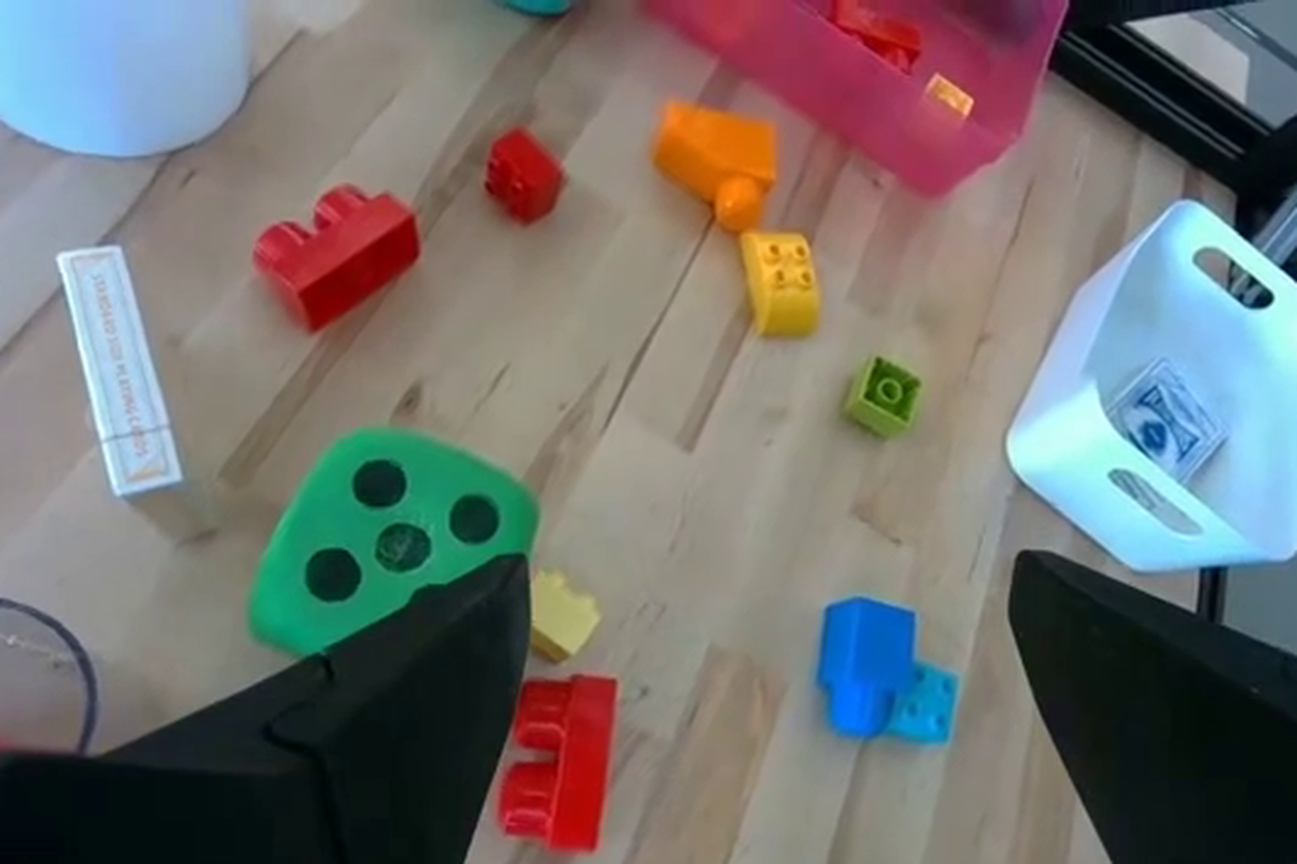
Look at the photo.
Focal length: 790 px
the pink bin z distance from camera: 45.3 cm
the green die at (405,512) z distance from camera: 26.3 cm
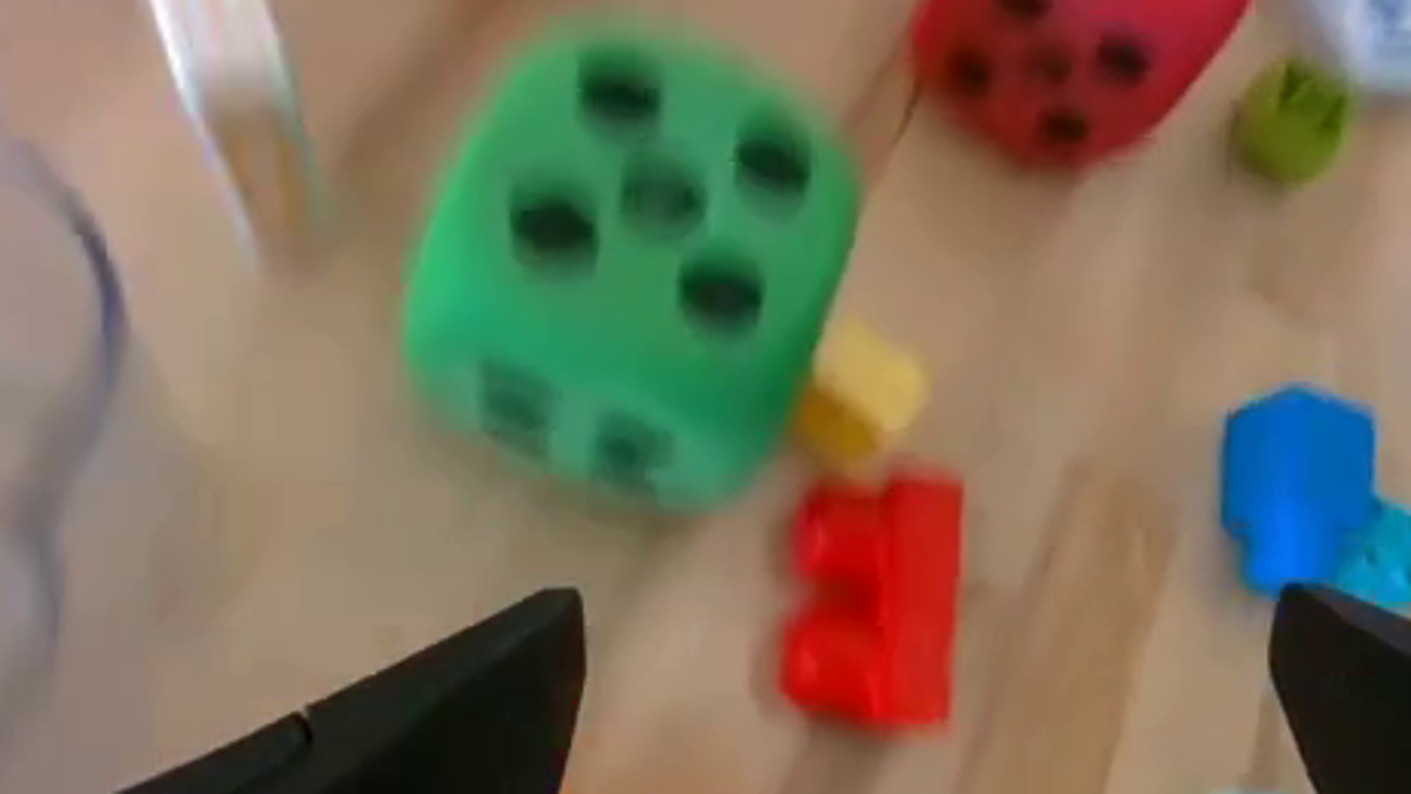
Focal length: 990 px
the small green brick at (1290,123) z distance from camera: 34.2 cm
the green die at (639,233) z distance from camera: 18.9 cm
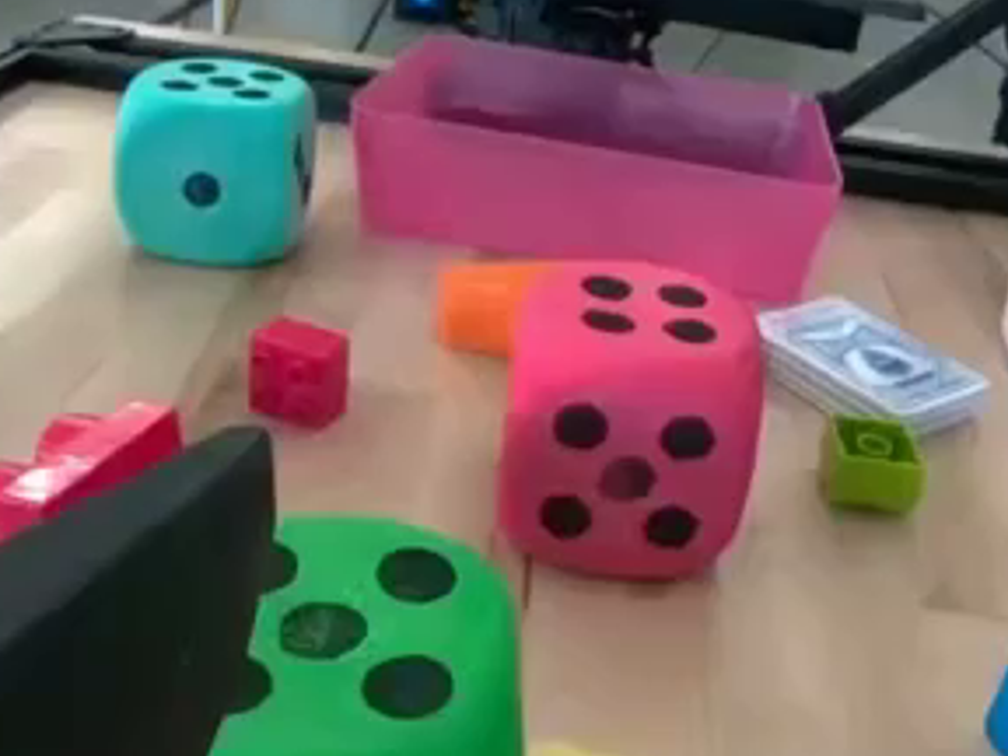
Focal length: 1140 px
the pink bin z distance from camera: 55.1 cm
the green die at (869,456) z distance from camera: 42.0 cm
